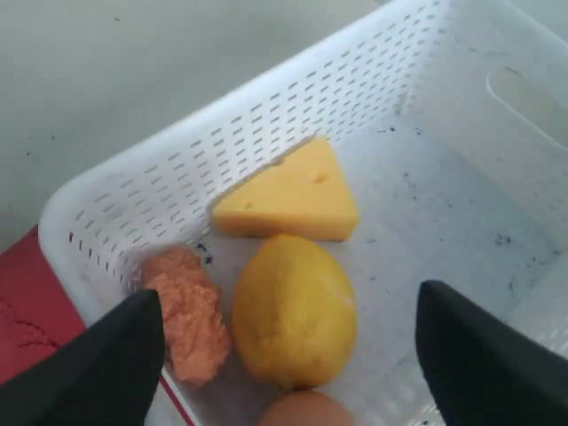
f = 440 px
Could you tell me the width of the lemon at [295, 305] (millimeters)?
Just about 50 mm.

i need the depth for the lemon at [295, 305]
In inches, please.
6.6 in, roughly.

